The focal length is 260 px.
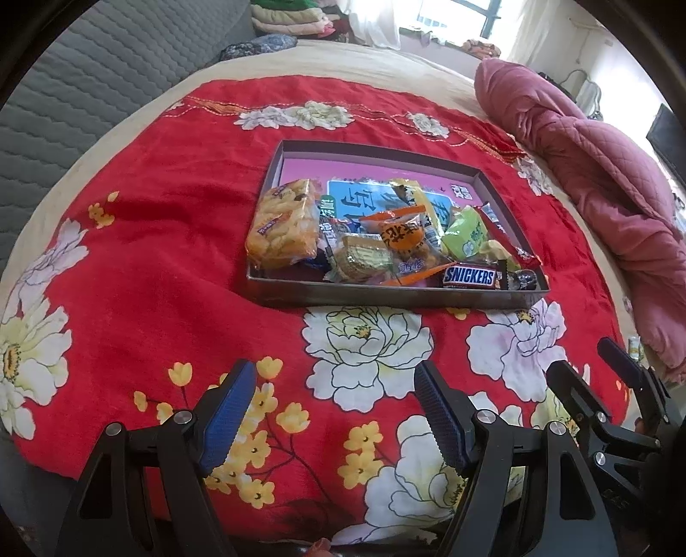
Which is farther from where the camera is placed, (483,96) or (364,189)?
(483,96)

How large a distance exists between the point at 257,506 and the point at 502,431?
143 mm

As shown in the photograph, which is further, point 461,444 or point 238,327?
point 238,327

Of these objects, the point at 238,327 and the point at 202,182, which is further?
the point at 202,182

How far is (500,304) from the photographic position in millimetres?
229

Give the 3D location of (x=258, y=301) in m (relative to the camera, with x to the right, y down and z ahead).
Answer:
(-0.062, 0.006, 0.203)

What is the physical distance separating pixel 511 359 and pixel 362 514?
189 mm

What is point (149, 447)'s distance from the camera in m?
0.06

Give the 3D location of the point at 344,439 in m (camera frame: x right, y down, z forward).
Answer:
(0.005, 0.096, 0.156)

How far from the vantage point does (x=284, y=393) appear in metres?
0.15

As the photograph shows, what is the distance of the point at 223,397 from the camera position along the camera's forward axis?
8.1cm

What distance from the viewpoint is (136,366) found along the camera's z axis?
153 millimetres

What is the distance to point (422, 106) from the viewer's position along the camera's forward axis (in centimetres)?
49.6

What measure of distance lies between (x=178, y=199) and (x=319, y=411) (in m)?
0.25

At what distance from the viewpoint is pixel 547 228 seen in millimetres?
334

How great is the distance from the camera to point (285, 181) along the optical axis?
0.29 metres

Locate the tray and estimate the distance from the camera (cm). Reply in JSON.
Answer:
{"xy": [386, 296], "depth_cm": 20.3}

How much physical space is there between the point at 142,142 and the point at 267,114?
0.23 m
